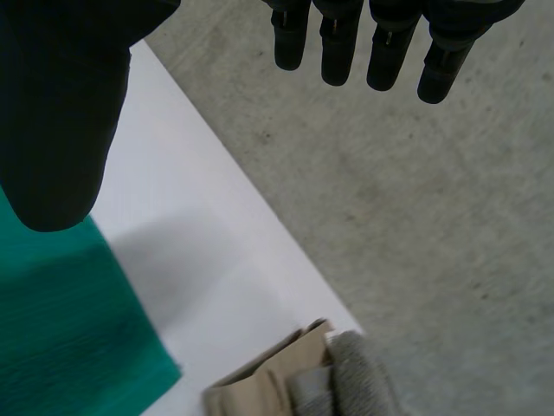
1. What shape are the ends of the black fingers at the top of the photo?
The ends of the black fingers are rounded.
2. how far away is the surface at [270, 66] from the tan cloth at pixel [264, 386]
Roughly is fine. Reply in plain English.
Just about 48cm.
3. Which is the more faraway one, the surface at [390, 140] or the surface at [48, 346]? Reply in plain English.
The surface at [390, 140], by depth.
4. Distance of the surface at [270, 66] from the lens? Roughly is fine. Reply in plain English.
About 57cm.
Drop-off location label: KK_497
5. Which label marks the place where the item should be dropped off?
The drop-off location is labelled KK_497.
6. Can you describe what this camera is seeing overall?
Black robotic fingers reach in from the top over a white surface with a green sheet lying on it. Folded tan material and something grey and fuzzy sit at the bottom edge. A mottled grey surface, which looks like a concrete floor, fills the right side.
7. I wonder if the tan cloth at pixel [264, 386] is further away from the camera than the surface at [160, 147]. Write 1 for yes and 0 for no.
0
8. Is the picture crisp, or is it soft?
The picture is somewhat soft, with slightly blurred edges and little fine detail.
